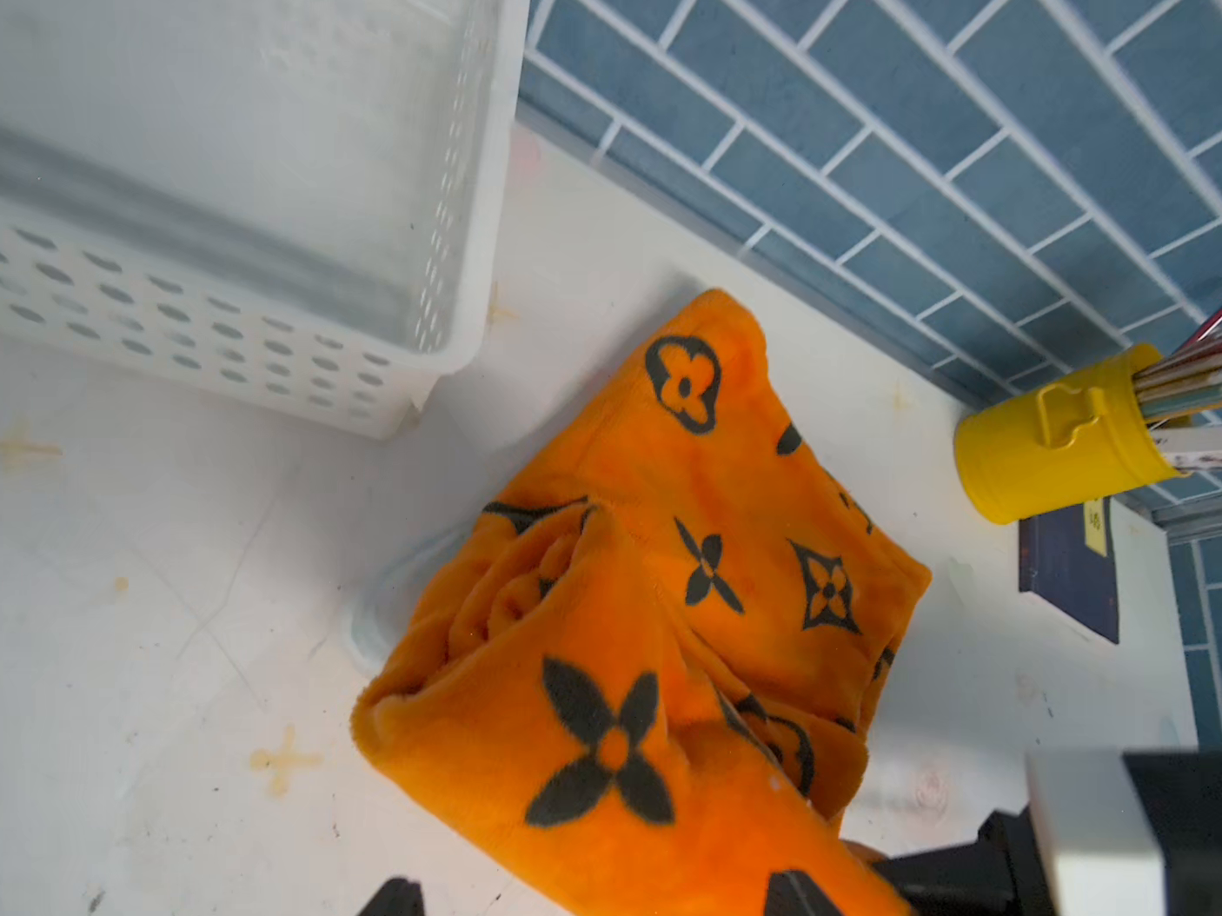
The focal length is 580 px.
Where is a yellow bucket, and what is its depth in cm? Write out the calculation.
Location: (1059, 447)
Edges: (1050, 383), (1083, 500)
Size in pixels = √((1083 - 1050)² + (500 - 383)²) = 122 px
True size ≈ 8.4 cm
Distance = focal length × true size / size in pixels = 580 × 8.4 / 122 = 39.9 cm
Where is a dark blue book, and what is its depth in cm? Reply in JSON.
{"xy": [1070, 577], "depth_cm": 50.9}
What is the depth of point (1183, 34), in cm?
27.9
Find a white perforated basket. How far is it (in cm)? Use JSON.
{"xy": [195, 194], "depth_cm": 24.1}
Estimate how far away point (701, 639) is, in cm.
30.8
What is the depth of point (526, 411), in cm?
29.8
